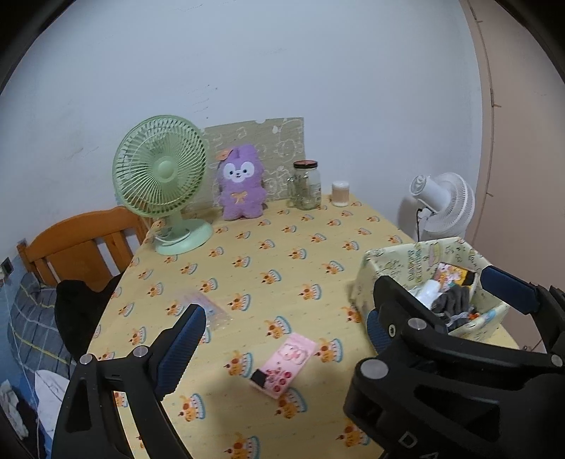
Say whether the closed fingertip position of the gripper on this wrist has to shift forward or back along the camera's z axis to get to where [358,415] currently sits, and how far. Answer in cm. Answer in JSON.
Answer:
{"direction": "back", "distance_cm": 8.3}

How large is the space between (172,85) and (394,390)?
769mm

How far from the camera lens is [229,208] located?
60.5 cm

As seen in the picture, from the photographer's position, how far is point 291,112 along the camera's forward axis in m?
0.596

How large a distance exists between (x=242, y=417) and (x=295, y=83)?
0.795m

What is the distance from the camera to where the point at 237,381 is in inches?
8.88

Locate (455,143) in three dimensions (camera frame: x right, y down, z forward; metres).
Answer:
(0.850, -0.516, 0.740)

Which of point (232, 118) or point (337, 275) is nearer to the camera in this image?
point (337, 275)

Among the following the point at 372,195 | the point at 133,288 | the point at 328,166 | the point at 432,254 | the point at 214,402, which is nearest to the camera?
the point at 214,402

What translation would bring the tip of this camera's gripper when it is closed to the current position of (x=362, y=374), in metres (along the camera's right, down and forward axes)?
(0.020, -0.002, -0.084)

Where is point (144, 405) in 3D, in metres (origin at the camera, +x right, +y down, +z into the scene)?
(-0.043, 0.049, 0.043)

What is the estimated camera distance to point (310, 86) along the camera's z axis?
1.826 ft

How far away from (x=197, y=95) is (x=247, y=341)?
2.186 feet

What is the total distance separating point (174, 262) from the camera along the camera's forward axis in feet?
1.498

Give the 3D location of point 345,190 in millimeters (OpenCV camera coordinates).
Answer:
(185, -173, 633)

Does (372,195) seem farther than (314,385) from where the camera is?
Yes

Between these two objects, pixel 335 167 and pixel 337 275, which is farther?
pixel 335 167

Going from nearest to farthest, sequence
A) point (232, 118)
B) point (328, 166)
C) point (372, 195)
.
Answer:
point (232, 118) < point (328, 166) < point (372, 195)

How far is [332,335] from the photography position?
277 millimetres

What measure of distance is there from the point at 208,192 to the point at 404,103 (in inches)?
32.26

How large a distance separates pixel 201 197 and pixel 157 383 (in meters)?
0.693

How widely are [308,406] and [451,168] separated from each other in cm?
117.3

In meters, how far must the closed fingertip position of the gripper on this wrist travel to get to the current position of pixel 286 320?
0.190

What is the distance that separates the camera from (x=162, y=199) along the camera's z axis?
386 millimetres

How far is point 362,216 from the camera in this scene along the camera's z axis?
58.3 centimetres

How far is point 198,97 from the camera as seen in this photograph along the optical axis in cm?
50.6

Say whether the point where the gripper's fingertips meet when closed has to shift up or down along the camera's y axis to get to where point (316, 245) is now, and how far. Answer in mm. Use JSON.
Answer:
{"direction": "up", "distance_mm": 37}
